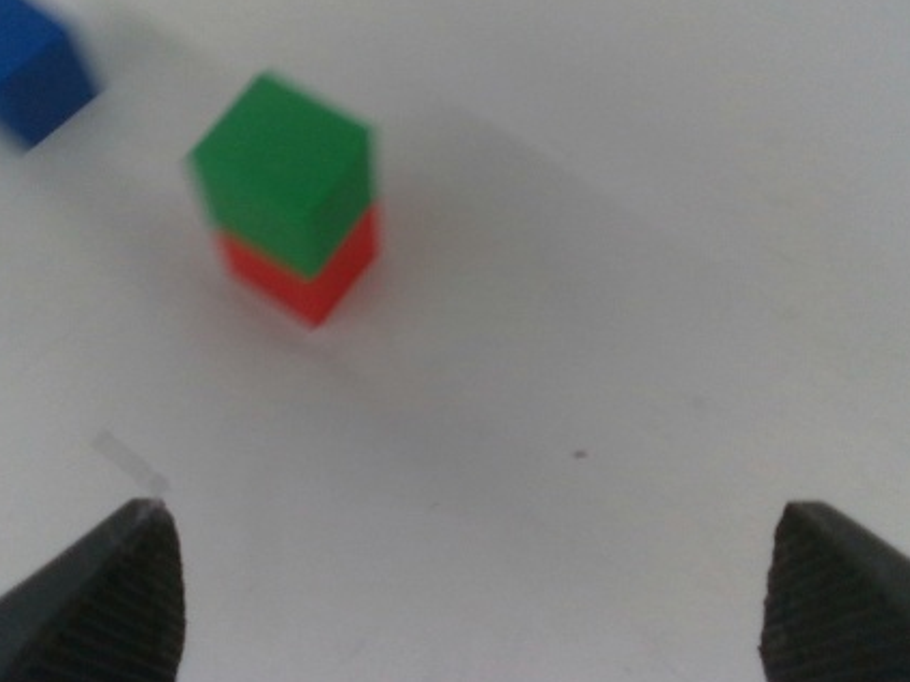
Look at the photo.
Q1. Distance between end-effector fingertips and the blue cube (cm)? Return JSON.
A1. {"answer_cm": 39.3}

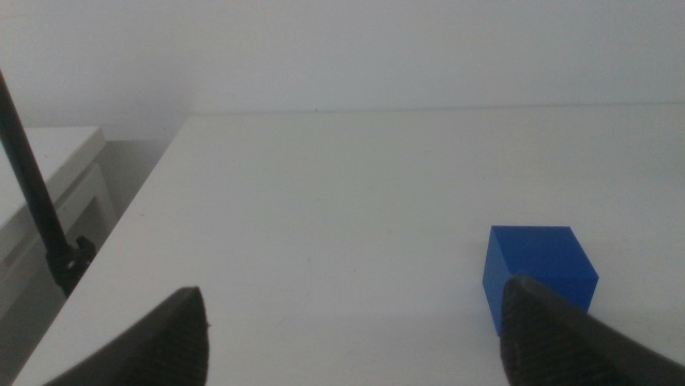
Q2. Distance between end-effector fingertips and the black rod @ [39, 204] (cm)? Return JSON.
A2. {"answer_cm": 41.0}

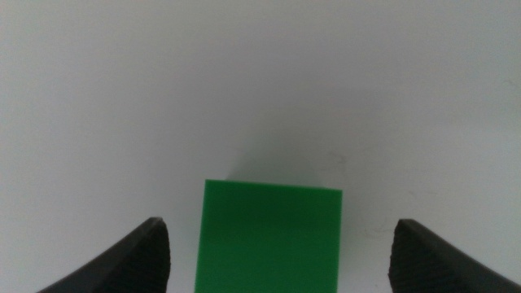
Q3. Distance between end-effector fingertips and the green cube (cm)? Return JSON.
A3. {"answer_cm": 2.4}

